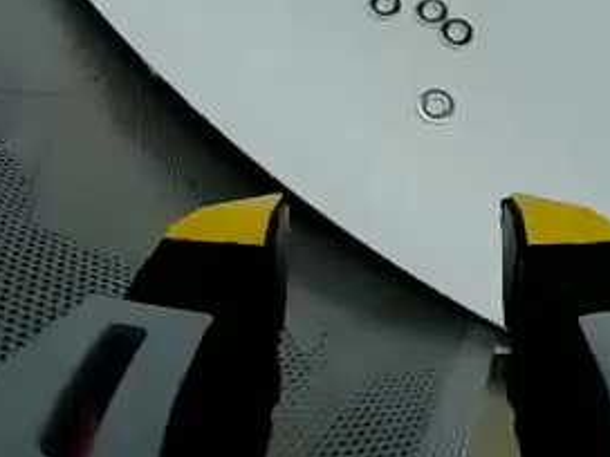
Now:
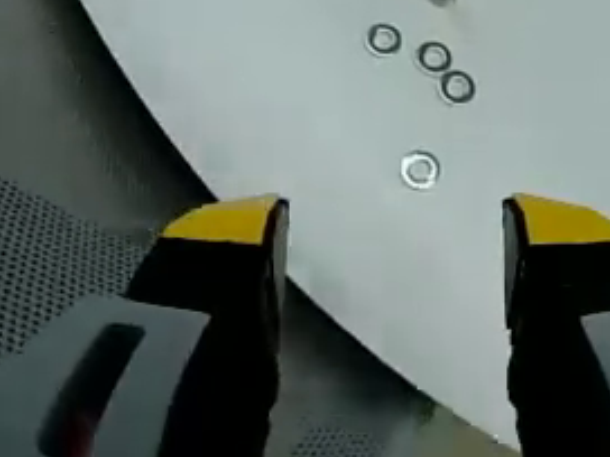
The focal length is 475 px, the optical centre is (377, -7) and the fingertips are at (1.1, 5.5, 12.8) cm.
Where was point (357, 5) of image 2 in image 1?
out of view
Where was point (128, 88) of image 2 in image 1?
[165, 92]
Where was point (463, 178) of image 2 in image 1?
[474, 107]
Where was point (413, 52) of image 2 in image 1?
[413, 10]
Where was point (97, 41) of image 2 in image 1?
[131, 56]
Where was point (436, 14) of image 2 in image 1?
out of view
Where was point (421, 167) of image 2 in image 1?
[436, 104]
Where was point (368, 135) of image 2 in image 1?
[380, 85]
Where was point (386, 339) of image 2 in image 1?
[431, 263]
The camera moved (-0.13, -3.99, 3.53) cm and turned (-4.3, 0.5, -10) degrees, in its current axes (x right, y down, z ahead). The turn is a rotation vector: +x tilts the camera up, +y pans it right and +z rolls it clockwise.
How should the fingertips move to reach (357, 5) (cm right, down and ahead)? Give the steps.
Match in image 1: out of view, so can't triangulate
Depth ≈ 26.7 cm
Right of the camera = (x - centre x) * depth / focal length = (357 - 377) * 26.7 / 475 = -1.1 cm
Down from the camera = (y - centre y) * depth / focal length = (5 - (-7)) * 26.7 / 475 = 0.7 cm
From the fingertips = (right, down, depth) - fingertips = (-1.1, 0.7, 26.7) - (1.1, 5.5, 12.8) = (-2.2, -4.8, 13.9) cm
Would closing now pinch that exact spot? no
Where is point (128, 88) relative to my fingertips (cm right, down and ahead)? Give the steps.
Match in image 1: (165, 92)
Lens distortion: too large to triangulate
Depth ≈ 24.3 cm
Right of the camera ≈ -14.3 cm
Down from the camera ≈ 5.5 cm
From the fingertips = (right, down, depth) - fingertips = (-14.3, 5.5, 24.3) - (1.1, 5.5, 12.8) = (-15.4, 0.0, 11.5) cm
Would closing now pinch that exact spot? no
